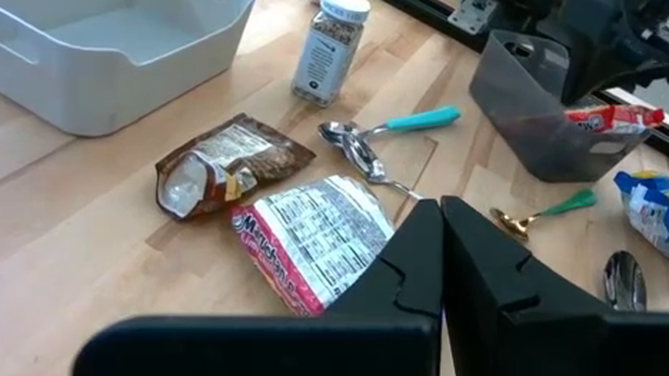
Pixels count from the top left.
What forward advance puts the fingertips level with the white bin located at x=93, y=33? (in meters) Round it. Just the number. 0.32
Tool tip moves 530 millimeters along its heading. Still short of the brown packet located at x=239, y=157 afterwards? No.
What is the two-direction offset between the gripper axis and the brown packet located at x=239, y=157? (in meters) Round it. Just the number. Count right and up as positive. [-0.13, -0.08]
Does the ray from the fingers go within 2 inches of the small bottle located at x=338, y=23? No.
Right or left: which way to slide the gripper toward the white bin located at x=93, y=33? left
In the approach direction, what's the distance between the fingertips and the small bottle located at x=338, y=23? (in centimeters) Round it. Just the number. 32
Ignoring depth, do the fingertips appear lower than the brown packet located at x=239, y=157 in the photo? Yes.
